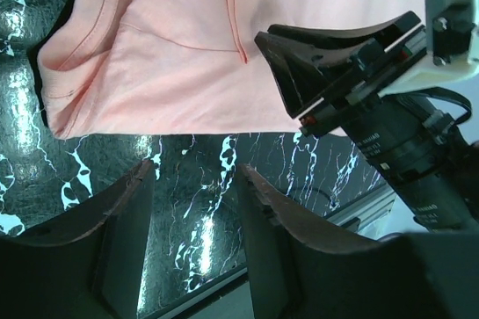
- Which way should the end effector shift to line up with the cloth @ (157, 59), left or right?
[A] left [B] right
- [A] left
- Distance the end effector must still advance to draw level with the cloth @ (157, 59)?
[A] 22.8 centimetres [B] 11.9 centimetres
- [B] 11.9 centimetres
